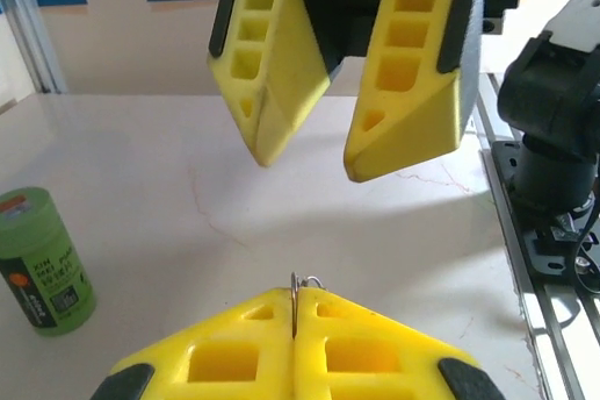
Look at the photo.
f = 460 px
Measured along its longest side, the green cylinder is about 11.4 centimetres.
